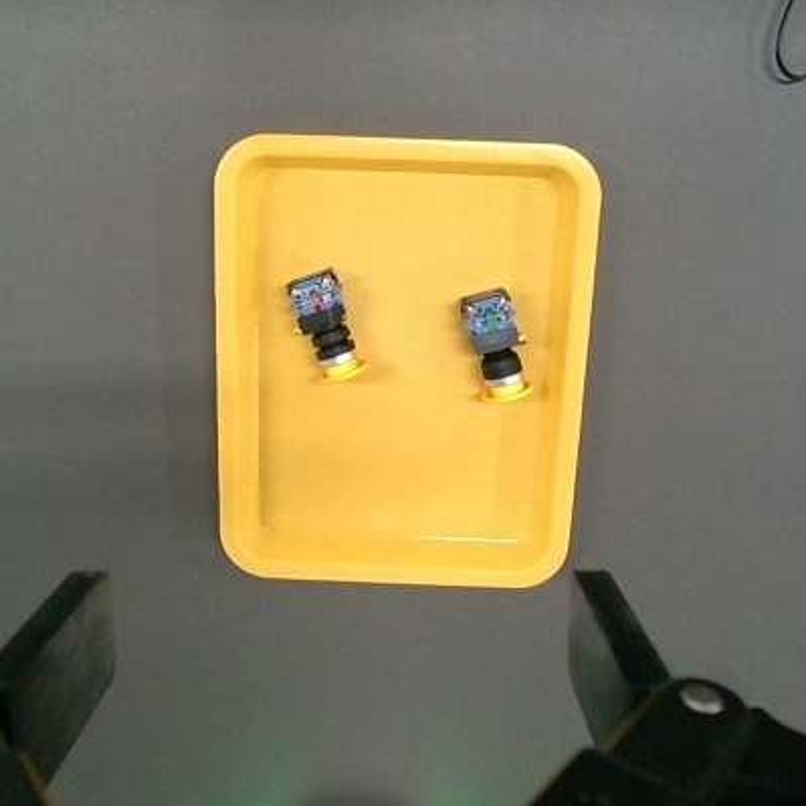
The yellow tray sits 61 centimeters from the camera.
Width-wise, the yellow tray comes in at 26 centimeters.
